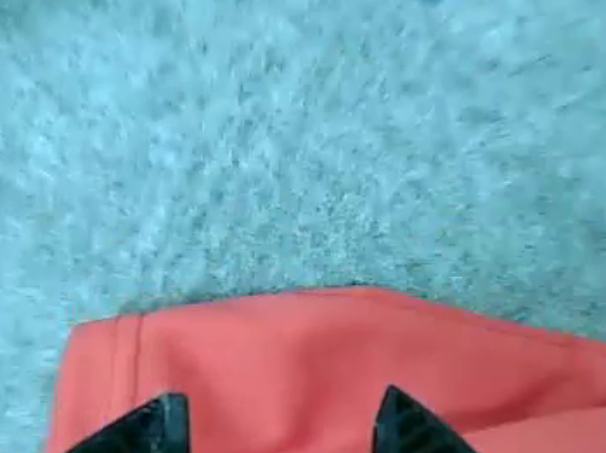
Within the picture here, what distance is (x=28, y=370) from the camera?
20.5 cm

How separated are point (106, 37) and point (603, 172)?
135 mm

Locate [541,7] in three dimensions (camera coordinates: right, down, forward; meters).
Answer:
(0.062, -0.057, 0.221)

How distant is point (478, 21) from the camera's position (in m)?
0.220

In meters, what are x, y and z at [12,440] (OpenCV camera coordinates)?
(-0.079, 0.059, 0.206)

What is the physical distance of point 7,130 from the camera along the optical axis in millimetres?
201

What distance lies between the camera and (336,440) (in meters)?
0.200

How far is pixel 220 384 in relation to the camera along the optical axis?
0.640 ft

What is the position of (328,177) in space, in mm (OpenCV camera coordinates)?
(6, -13, 210)

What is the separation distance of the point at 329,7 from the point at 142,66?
2.02 inches

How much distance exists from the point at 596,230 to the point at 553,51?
0.161 ft

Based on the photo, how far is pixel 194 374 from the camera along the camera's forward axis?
0.642 ft

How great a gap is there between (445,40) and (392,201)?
0.045 meters

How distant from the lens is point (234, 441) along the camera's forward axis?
0.648 ft

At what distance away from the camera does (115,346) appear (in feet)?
0.663

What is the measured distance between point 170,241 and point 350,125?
0.056 meters

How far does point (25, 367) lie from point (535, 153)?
0.148m

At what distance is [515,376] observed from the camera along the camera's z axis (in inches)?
8.15
